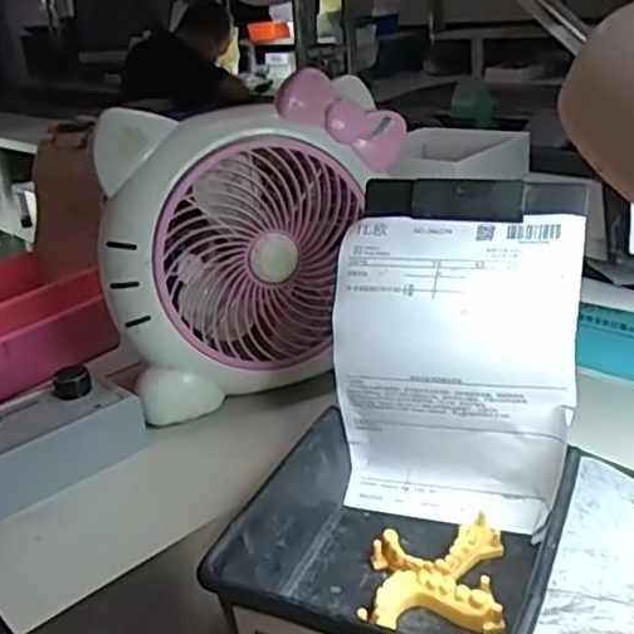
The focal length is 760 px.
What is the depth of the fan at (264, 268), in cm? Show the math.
Endpoints: (296, 70), (294, 384)
True size ≈ 27.0 cm
Size in the image = √((296 - 294)² + (384 - 70)²) = 314 px
Distance from the camera = focal length × true size / size in the image = 760 × 27.0 / 314 = 65.4 cm
